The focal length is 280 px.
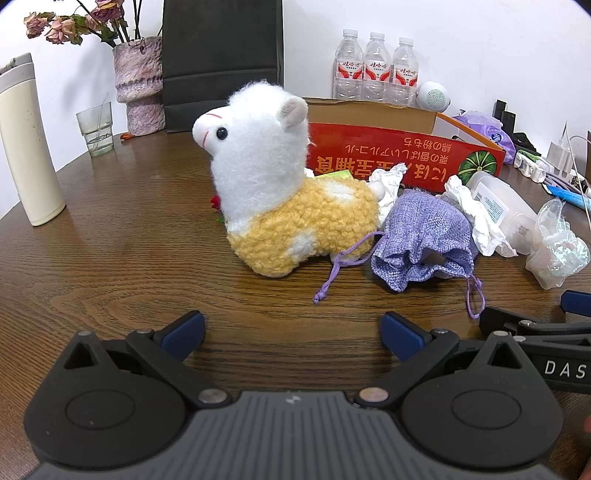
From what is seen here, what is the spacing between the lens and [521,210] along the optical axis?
0.19 m

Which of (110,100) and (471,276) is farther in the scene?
(110,100)

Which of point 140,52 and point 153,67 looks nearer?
point 140,52

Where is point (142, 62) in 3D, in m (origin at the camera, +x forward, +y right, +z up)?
(0.423, -0.323, 0.395)

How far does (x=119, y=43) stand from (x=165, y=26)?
12.7cm

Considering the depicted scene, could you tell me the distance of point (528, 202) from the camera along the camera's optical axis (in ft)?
0.99

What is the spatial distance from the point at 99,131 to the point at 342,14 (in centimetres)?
58.1

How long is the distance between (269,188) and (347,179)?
0.210ft

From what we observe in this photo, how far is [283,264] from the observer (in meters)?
0.17

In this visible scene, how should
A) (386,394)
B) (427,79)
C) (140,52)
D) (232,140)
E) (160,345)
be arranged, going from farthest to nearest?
(427,79) → (140,52) → (232,140) → (160,345) → (386,394)

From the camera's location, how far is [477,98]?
51.4cm

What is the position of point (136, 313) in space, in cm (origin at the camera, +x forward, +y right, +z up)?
(15.4, -10.3, -4.3)

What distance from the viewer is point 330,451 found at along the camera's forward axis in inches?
1.64

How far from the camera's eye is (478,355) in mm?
70

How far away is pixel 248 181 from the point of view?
0.14 m

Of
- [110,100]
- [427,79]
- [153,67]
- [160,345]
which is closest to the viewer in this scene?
[160,345]

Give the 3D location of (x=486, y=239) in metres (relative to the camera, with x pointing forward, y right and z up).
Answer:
(0.174, 0.147, 0.006)

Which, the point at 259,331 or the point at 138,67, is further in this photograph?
the point at 138,67

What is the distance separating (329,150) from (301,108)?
15.6 centimetres

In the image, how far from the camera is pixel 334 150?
26.9 centimetres

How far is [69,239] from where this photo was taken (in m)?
0.22

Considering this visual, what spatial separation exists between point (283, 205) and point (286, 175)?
18 mm

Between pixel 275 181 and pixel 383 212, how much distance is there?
97mm
